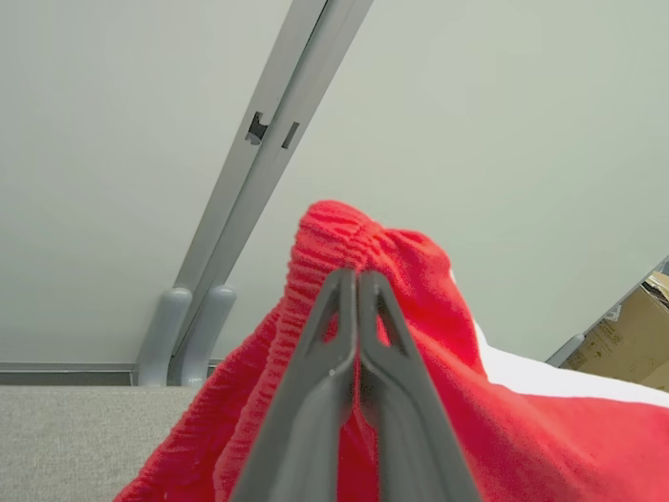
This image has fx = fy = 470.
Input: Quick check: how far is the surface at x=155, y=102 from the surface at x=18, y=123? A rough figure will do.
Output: Approximately 11 centimeters.
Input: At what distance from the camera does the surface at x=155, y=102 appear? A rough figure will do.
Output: Approximately 43 centimeters.
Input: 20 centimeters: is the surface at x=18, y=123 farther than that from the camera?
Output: Yes.
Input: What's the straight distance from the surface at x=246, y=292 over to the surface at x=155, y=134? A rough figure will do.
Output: Approximately 26 centimeters.
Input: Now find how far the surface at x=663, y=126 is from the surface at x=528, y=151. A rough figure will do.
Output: Approximately 24 centimeters.
